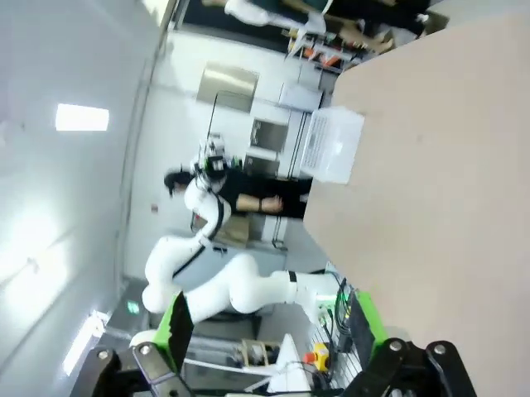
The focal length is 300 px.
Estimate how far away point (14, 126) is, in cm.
131.9
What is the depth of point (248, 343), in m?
3.383
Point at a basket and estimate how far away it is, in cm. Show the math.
Position in the image: (332, 145)
Edge pixels: (322, 181), (340, 107)
Span in pixels = sqrt((340 - 322)**2 + (181 - 107)**2) = 76 px
Actual span ~ 20.4 cm
Depth = focal length * actual span / span in pixels = 300 * 20.4 / 76 = 80.5 cm
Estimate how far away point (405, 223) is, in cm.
52.8
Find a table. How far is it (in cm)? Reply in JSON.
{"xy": [431, 166], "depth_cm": 47.7}
